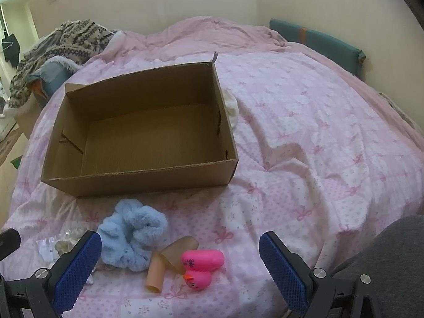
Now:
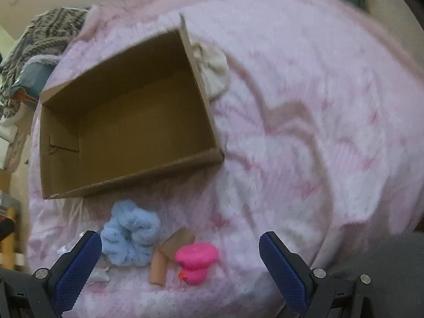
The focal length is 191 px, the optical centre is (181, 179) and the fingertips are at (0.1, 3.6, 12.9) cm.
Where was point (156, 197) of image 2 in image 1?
[159, 207]
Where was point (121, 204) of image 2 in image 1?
[128, 201]
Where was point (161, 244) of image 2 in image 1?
[161, 250]
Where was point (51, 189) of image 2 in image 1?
[52, 174]
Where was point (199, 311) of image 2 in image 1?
out of view
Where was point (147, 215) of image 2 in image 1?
[157, 213]
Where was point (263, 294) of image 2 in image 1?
[263, 307]
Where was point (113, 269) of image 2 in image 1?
[98, 272]
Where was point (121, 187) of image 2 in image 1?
[123, 193]
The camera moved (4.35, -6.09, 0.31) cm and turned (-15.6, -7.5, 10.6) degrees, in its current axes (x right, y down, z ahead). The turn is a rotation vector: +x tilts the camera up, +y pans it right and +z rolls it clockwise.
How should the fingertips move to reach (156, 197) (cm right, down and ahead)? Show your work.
Same point in image 1: (159, 207)
Lens distortion: small
Without the rotation = (159, 207) rotated by (15.6, 7.5, -10.6) degrees = (185, 156)
Shift in y = 156 - 197 = -41 px
Pixels from centre = 156 - 179 = -23 px
Depth = (focal length · move down - pixels from centre · move ahead) / shift = (191 · (-6.09) - (-23) · 0.31) / (-41) = (-1163.19 - (-7.13)) / (-41) = -1156.06 / (-41) = 28.2 cm
Right of the camera = (x - centre x) · depth / focal length = (156 - 181) · 28.2 / 191 = -3.7 cm
Down from the camera = (y - centre y) · depth / focal length = (197 - 179) · 28.2 / 191 = 2.7 cm
From the fingertips = (right, down, depth) - fingertips = (-3.7, 2.7, 28.2) - (0.1, 3.6, 12.9) = (-3.8, -0.9, 15.3) cm
Between the fingers? no
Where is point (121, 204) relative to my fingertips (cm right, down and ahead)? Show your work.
Same point in image 1: (128, 201)
Lens distortion: small
Without the rotation = (128, 201) rotated by (15.6, 7.5, -10.6) degrees = (154, 156)
Shift in y = 156 - 204 = -48 px
Pixels from centre = 156 - 179 = -23 px
Depth = (focal length · move down - pixels from centre · move ahead) / shift = (191 · (-6.09) - (-23) · 0.31) / (-48) = (-1163.19 - (-7.13)) / (-48) = -1156.06 / (-48) = 24.1 cm
Right of the camera ≈ -7.9 cm
Down from the camera ≈ 3.2 cm
From the fingertips = (right, down, depth) - fingertips = (-7.9, 3.2, 24.1) - (0.1, 3.6, 12.9) = (-8.0, -0.4, 11.2) cm
Between the fingers? no
